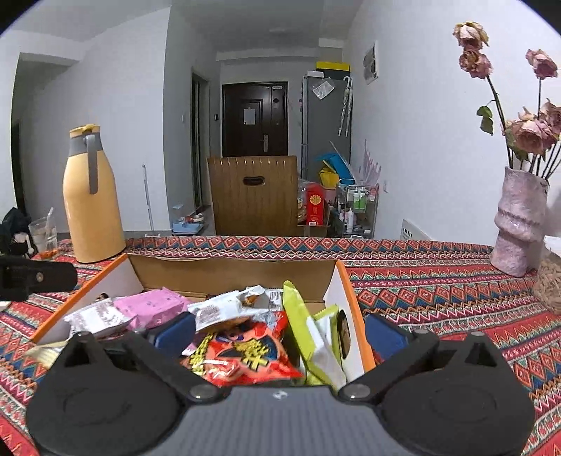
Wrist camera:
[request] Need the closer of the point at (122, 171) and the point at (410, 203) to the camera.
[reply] the point at (410, 203)
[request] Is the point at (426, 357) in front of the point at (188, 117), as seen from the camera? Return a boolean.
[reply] true
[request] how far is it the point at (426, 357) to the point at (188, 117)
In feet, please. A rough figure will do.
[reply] 12 ft
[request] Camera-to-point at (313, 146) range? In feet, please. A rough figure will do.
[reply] 9 ft
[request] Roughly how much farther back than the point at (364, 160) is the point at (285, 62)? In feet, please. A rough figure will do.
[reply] 5 ft
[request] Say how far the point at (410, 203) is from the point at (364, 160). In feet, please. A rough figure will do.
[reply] 4 ft
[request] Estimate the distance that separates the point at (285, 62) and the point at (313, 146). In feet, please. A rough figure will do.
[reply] 8 ft
